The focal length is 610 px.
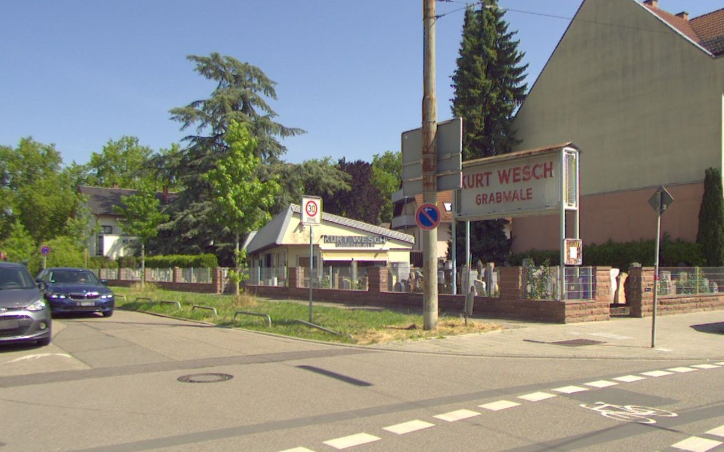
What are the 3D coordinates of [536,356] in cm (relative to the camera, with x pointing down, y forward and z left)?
(207, 989, -286)

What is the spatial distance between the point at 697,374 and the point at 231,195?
15.4 metres

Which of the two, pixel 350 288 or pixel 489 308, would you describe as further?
pixel 350 288

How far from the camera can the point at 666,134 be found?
1114 inches

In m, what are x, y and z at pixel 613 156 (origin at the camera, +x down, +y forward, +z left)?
(-3.30, 30.60, -12.51)

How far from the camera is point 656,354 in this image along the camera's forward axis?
34.0 feet

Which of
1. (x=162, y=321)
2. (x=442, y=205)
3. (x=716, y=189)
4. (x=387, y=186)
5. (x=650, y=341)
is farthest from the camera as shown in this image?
(x=716, y=189)

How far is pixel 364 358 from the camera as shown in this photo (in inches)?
378

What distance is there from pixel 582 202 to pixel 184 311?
2257cm

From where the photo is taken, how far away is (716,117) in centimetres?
2705

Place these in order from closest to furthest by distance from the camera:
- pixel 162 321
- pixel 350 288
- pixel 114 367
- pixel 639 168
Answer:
pixel 114 367 < pixel 162 321 < pixel 350 288 < pixel 639 168

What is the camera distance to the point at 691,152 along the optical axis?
1100 inches

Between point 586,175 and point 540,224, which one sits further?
point 540,224

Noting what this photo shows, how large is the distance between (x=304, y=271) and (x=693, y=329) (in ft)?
46.6

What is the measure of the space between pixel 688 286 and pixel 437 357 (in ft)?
48.0

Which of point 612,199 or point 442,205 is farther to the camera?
point 612,199

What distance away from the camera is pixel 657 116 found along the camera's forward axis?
2939cm

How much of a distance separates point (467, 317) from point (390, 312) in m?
2.13

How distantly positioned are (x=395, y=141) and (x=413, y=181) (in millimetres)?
47678

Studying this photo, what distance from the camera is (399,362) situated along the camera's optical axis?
30.1 ft

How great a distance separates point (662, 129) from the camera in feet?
95.5

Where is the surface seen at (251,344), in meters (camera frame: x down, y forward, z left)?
(2.11, 11.07, 2.03)

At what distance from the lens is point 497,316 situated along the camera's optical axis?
638 inches
